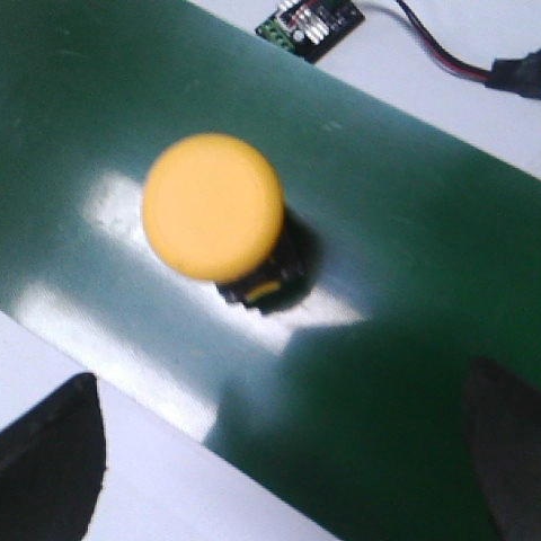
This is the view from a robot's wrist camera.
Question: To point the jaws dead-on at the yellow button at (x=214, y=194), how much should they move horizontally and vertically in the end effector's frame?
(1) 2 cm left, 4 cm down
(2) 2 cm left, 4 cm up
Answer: (2)

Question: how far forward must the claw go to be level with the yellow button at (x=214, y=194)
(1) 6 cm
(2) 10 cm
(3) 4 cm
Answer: (3)

